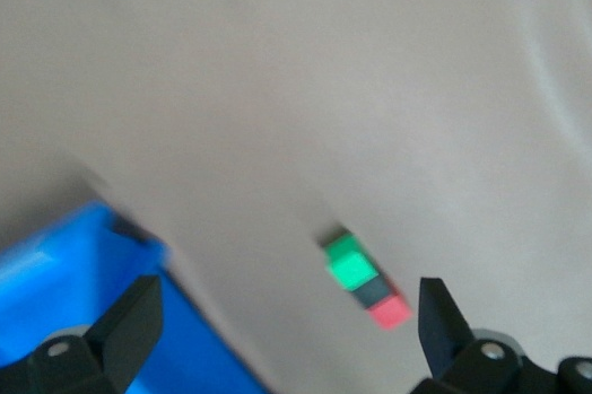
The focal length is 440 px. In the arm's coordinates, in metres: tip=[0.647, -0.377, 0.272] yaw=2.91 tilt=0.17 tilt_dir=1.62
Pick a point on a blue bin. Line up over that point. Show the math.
Blue bin: pixel (58, 280)
Where the gripper would land: (293, 134)
Gap right in the image ≈ -0.246 m
Gap up in the image ≈ -0.144 m
Image right, in the arm's axes = (cos(yaw), sin(yaw)) = (cos(2.91), sin(2.91)) = (-0.973, 0.230)
Image up, in the arm's axes = (-sin(yaw), cos(yaw)) = (-0.230, -0.973)
Move = gap right · image right + gap up · image up = -0.246 · (-0.973, 0.230) + (-0.144) · (-0.230, -0.973) = (0.272, 0.084) m
Goal = tip + move = (0.647, -0.377) + (0.272, 0.084) = (0.919, -0.293) m
Distance to move = √(0.272² + 0.084²) = 0.285 m
Already lined up (within 0.02 m)? 0.285 ≥ 0.02, so no
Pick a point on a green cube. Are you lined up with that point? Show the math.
Green cube: pixel (351, 266)
Where the gripper would land: (293, 134)
Gap right in the image ≈ 0.054 m
Gap up in the image ≈ -0.139 m
Image right, in the arm's axes = (cos(yaw), sin(yaw)) = (cos(2.91), sin(2.91)) = (-0.973, 0.230)
Image up, in the arm's axes = (-sin(yaw), cos(yaw)) = (-0.230, -0.973)
Move = gap right · image right + gap up · image up = 0.054 · (-0.973, 0.230) + (-0.139) · (-0.230, -0.973) = (-0.021, 0.148) m
Goal = tip + move = (0.647, -0.377) + (-0.021, 0.148) = (0.626, -0.229) m
Distance to move = √((-0.021)² + 0.148²) = 0.149 m
Lined up (within 0.02 m)? 0.149 ≥ 0.02, so no
